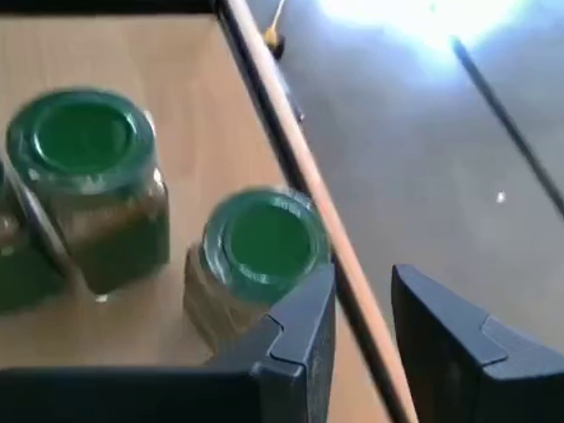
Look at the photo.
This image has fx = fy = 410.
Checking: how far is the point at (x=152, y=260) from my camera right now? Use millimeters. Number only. 214
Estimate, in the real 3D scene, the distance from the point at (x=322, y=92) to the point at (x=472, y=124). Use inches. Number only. 26.4
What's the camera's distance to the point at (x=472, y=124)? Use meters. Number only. 1.663
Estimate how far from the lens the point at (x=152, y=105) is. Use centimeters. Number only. 28.4
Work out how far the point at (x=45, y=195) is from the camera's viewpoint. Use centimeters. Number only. 14.0
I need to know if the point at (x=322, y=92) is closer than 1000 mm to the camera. No.
